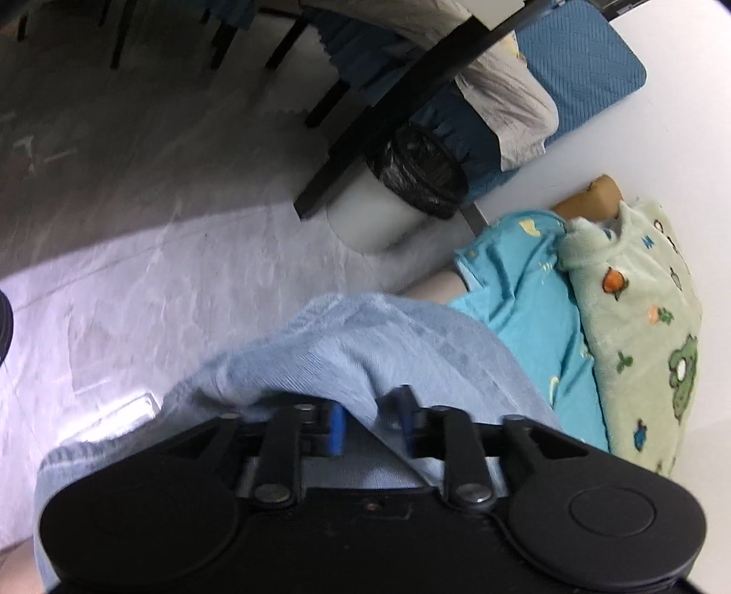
distance camera to the grey floor at <160, 229>: 51 centimetres
the white bin depth value: 65 centimetres
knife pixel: not in this picture
blanket pixel: <640, 320>
